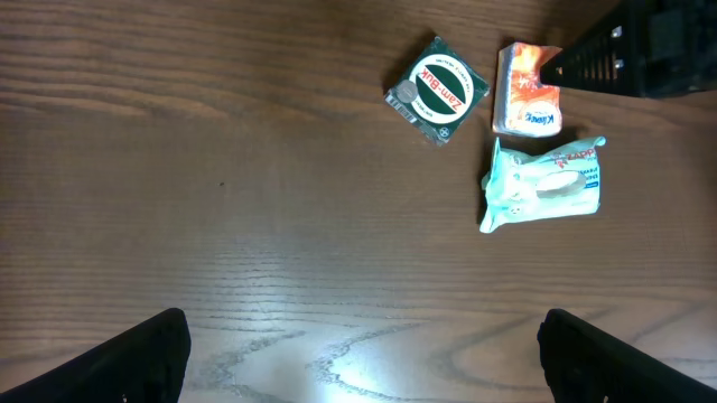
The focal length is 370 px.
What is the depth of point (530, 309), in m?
0.349
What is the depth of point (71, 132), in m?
0.279
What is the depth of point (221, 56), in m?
0.293
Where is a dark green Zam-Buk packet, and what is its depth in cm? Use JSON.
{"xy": [439, 90], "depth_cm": 29.7}
